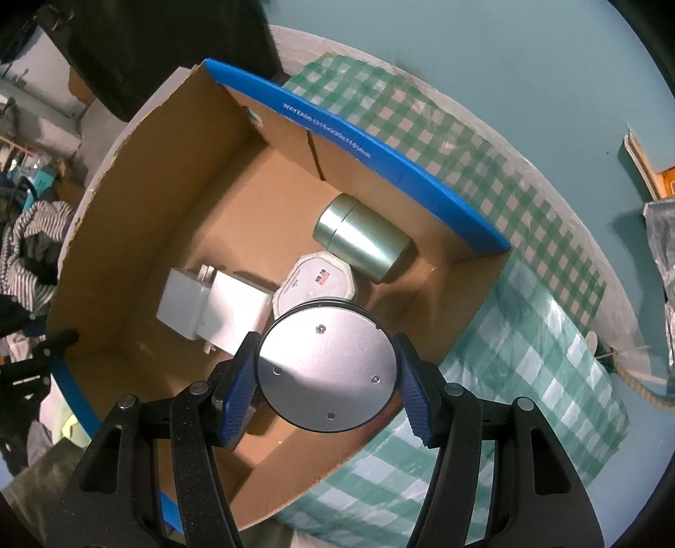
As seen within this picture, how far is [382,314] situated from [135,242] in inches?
9.10

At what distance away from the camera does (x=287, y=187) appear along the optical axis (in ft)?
0.741

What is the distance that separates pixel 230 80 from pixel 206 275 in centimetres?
16.1

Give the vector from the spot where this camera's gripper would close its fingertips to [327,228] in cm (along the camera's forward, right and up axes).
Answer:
(5.0, -0.1, 6.7)

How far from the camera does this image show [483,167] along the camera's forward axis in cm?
51.9

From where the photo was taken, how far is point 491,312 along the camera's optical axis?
0.669ft

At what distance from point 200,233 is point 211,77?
0.146 m

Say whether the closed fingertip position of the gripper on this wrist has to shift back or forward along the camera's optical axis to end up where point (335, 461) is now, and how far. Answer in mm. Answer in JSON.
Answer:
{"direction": "back", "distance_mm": 23}

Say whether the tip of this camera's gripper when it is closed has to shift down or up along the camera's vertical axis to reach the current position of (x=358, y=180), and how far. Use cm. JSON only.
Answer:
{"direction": "up", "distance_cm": 9.7}

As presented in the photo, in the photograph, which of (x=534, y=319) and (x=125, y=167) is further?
(x=534, y=319)

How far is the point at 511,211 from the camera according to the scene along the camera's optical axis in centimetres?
52.1

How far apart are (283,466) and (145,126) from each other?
268 mm

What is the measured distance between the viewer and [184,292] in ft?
0.657

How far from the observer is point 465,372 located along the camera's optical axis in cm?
20.3

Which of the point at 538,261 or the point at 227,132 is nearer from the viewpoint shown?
the point at 227,132

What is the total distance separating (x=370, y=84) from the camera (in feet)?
1.869

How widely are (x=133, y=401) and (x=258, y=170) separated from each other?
8.63 inches

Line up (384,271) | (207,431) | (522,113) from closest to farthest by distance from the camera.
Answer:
(207,431)
(384,271)
(522,113)

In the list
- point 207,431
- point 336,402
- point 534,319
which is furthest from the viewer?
point 534,319

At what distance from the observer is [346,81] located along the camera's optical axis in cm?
58.0

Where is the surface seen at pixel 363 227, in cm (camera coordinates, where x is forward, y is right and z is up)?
(17.7, 2.5, 3.1)

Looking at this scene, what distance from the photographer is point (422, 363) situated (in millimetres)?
91

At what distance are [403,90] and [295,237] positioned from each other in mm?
615

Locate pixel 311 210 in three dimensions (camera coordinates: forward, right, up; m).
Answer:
(0.223, -0.014, 0.054)

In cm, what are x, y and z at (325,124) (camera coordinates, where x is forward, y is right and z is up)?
(12.0, -0.1, 7.8)

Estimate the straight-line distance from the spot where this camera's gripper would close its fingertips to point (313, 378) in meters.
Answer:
0.031

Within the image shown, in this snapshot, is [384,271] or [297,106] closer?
[297,106]
